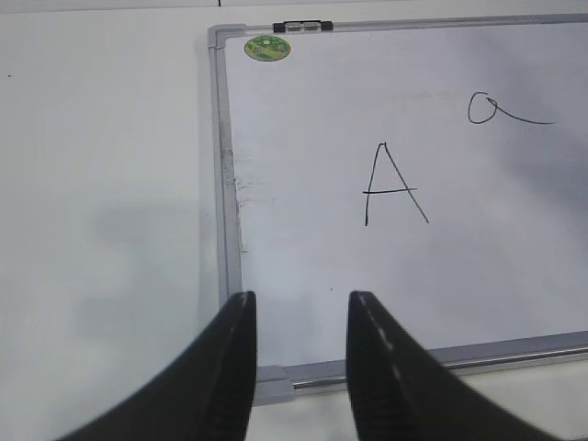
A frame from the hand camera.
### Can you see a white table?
Yes

